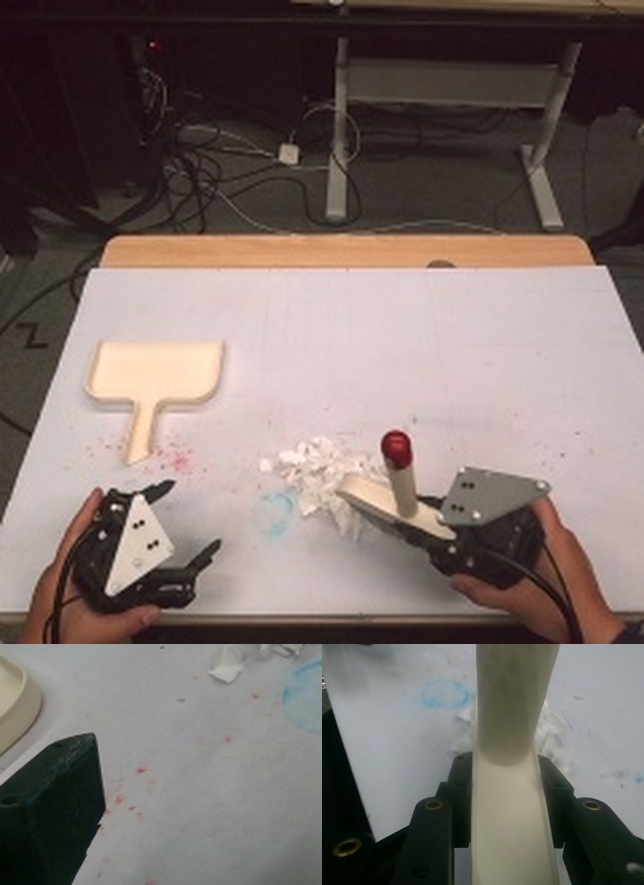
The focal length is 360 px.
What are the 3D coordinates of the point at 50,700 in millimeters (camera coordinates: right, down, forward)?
(-72, -42, 250)

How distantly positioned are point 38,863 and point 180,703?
13.8cm

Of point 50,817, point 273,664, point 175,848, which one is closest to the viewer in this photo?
point 50,817

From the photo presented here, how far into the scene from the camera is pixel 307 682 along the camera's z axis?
170 millimetres

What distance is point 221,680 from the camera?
0.641 ft

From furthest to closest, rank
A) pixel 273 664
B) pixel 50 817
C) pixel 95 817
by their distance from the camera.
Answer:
pixel 273 664, pixel 95 817, pixel 50 817

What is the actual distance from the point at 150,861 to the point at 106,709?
0.343ft

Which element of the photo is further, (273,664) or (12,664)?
(12,664)

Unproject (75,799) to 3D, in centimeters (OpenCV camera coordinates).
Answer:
(-2.1, 0.9, 9.4)

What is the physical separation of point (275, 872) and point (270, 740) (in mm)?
62

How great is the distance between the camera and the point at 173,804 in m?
0.16

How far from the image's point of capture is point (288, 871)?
0.404ft

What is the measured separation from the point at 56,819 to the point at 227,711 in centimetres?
11.9

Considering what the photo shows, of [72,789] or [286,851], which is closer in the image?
[72,789]

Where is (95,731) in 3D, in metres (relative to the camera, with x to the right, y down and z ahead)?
(-0.036, -0.019, 0.212)

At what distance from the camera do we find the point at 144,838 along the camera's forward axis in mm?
157

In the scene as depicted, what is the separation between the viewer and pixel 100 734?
20.9 cm

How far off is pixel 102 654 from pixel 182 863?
6.70 inches

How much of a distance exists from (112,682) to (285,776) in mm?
134

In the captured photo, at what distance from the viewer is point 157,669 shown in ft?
0.73

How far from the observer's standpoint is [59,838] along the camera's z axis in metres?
0.08

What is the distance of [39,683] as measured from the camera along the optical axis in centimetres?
26.7

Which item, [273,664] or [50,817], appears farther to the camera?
[273,664]
